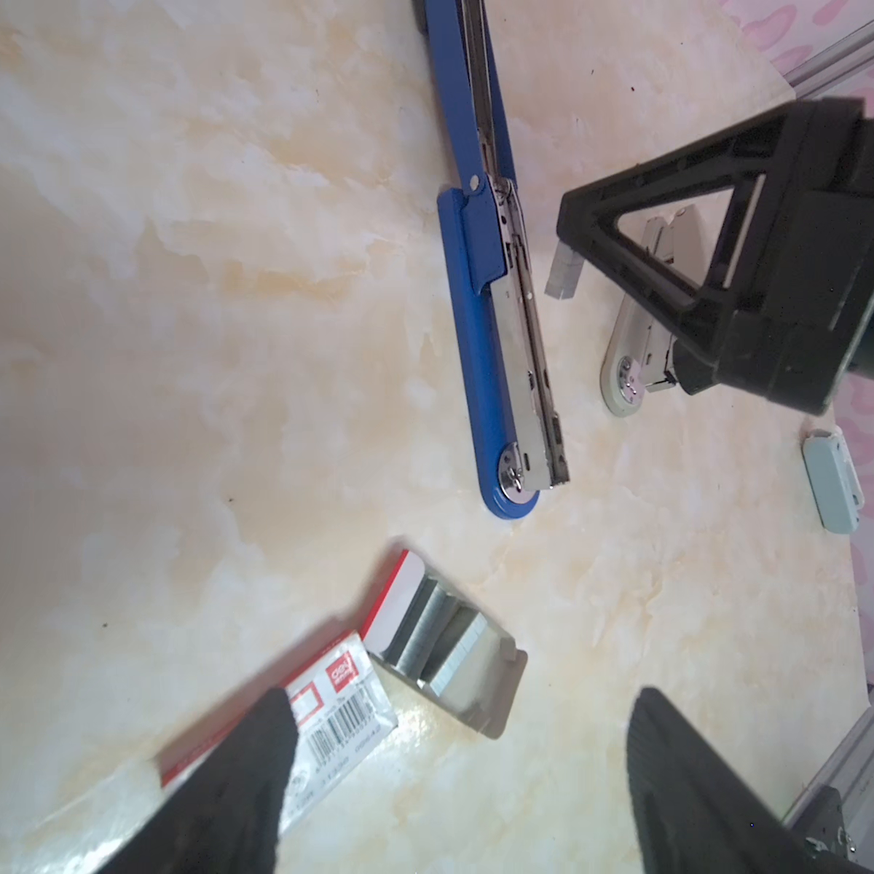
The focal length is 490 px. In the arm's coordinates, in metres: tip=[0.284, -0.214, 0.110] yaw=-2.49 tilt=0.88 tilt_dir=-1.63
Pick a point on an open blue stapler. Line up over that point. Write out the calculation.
Open blue stapler: at (501, 333)
Where the gripper would land: (273, 630)
Offset right in the image ≈ 0.092 m
Offset up in the image ≈ 0.117 m
Image right, in the arm's axes = (cos(yaw), sin(yaw)) = (cos(-2.49), sin(-2.49)) = (-0.795, -0.606)
Image up, in the arm's axes = (-sin(yaw), cos(yaw)) = (0.606, -0.795)
Move = offset right * image right + offset up * image up = 0.092 * (-0.795, -0.606) + 0.117 * (0.606, -0.795) = (-0.002, -0.149) m
Target = tip + move = (0.284, -0.214) + (-0.002, -0.149) = (0.282, -0.363) m
Length of the move = sqrt((-0.002)^2 + (-0.149)^2) = 0.149 m
Lined up before moving (within 0.02 m)? 0.149 >= 0.02, so no
